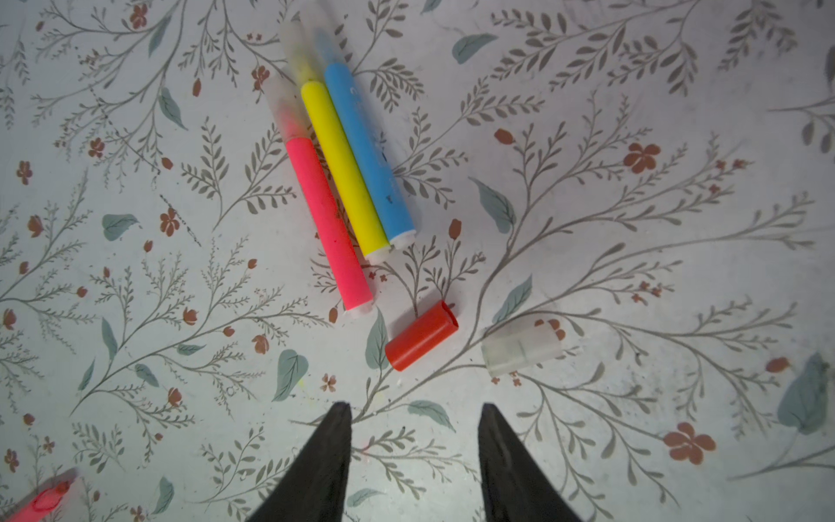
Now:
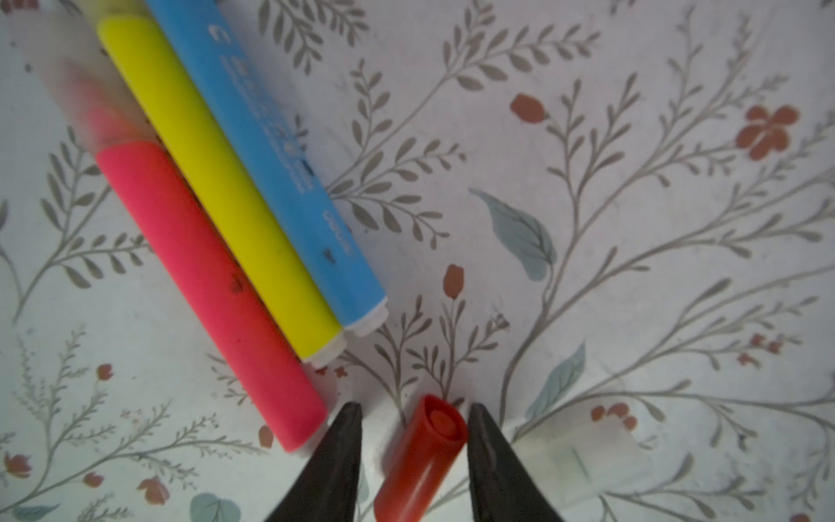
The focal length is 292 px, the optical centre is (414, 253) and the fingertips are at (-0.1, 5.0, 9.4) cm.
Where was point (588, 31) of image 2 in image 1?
[538, 99]
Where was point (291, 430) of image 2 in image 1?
[352, 298]
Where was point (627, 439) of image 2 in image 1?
[556, 343]
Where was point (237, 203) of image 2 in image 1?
[347, 170]
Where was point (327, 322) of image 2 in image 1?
[381, 238]
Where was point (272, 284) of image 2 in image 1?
[357, 212]
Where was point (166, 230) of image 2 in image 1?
[309, 182]
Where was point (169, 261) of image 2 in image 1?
[307, 197]
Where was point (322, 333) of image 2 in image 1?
[378, 243]
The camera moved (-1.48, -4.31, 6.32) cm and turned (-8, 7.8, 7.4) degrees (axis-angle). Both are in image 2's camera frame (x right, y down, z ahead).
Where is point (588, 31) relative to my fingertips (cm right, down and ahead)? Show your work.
Match in image 1: (538, 99)
Lens distortion: small
Corrected for the turn = (538, 99) rotated by (8, -7.8, -7.4) degrees = (478, 38)
Parallax in x = 478 - 588 = -110 px
Pixels from centre = 478 - 414 = 64 px
Depth = (focal length * move right - pixels from centre * move ahead) / parallax = (292 * (-1.48) - 64 * 6.32) / (-110) = (-432.16 - 404.48) / (-110) = -836.64 / (-110) = 7.6 cm
Right of the camera ~ 4.5 cm
Down from the camera ~ -5.4 cm
From the fingertips = (right, down, depth) - fingertips = (4.5, -5.4, 7.6) - (-0.1, 5.0, 9.4) = (4.6, -10.4, -1.8) cm
Between the fingers? no
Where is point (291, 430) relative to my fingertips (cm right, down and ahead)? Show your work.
Match in image 1: (352, 298)
Lens distortion: small
Corrected for the turn = (352, 298) rotated by (8, -7.8, -7.4) degrees = (314, 268)
Parallax in y = 268 - 430 = -162 px
Pixels from centre = 268 - 253 = 15 px
Depth = (focal length * move down - pixels from centre * move ahead) / parallax = (292 * (-4.31) - 15 * 6.32) / (-162) = (-1258.52 - 94.8) / (-162) = -1353.32 / (-162) = 8.4 cm
Right of the camera ~ -3.5 cm
Down from the camera ~ 4.7 cm
From the fingertips = (right, down, depth) - fingertips = (-3.5, 4.7, 8.4) - (-0.1, 5.0, 9.4) = (-3.4, -0.3, -1.0) cm
Between the fingers? maybe
